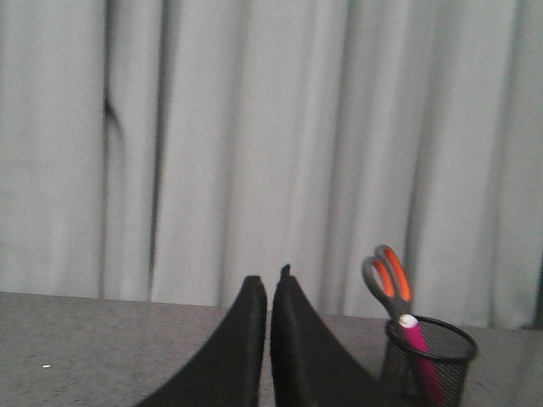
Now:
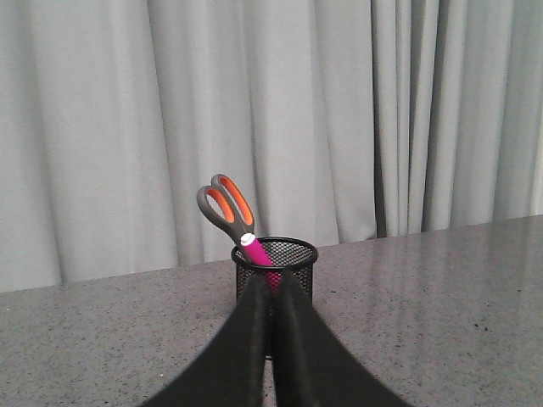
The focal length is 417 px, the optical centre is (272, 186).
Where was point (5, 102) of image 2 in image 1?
[208, 144]
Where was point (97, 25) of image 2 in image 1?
[292, 88]
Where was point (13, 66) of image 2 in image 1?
[219, 116]
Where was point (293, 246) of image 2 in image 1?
[450, 333]
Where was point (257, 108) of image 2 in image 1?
[422, 173]
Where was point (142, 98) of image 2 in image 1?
[317, 154]
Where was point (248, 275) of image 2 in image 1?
[399, 354]
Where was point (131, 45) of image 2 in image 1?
[317, 107]
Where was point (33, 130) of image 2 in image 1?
[224, 169]
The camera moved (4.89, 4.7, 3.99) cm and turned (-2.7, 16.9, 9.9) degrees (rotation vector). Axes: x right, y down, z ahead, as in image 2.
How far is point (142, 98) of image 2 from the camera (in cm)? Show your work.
In image 1: (317, 154)
Lens distortion: small
Corrected for the turn = (317, 154) rotated by (2.7, -16.9, -9.9) degrees = (185, 137)
Shift in x = 185 - 142 = 43 px
Pixels from centre = 185 - 272 = -87 px
Depth = (focal length * move right - pixels from centre * move ahead) / shift = (417 * 4.89 - (-87) * 3.99) / 43 = (2039.13 - (-347.13)) / 43 = 2386.26 / 43 = 55.5 cm
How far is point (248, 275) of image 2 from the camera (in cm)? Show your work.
In image 1: (399, 354)
Lens distortion: small
Corrected for the turn = (399, 354) rotated by (2.7, -16.9, -9.9) degrees = (295, 311)
Shift in x = 295 - 248 = 47 px
Pixels from centre = 295 - 272 = 23 px
Depth = (focal length * move right - pixels from centre * move ahead) / shift = (417 * 4.89 - 23 * 3.99) / 47 = (2039.13 - 91.77) / 47 = 1947.36 / 47 = 41.4 cm
